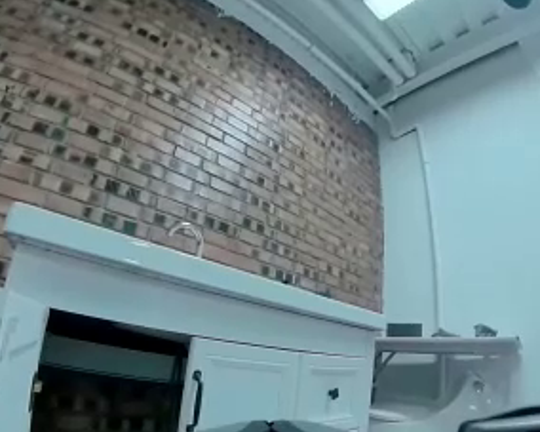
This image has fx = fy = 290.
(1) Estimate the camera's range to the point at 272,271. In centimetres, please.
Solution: 126
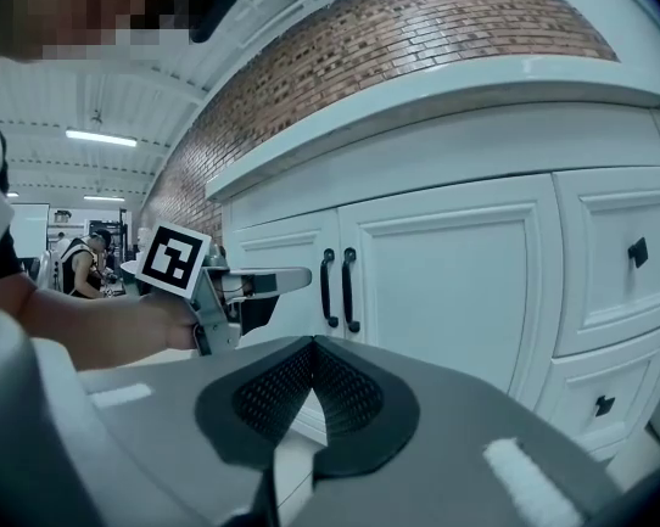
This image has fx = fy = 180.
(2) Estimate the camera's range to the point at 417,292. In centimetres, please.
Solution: 20
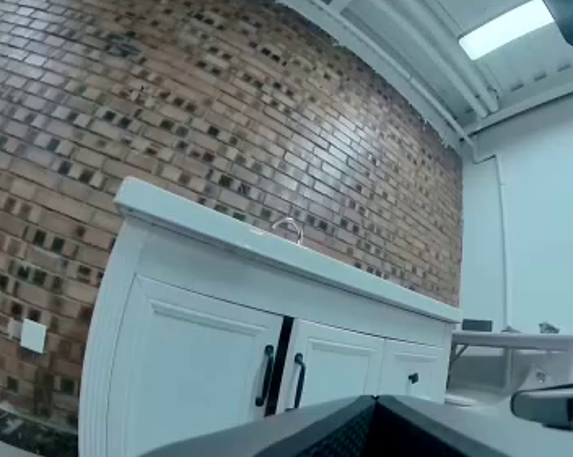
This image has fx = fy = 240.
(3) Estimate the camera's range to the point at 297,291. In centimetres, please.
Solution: 53
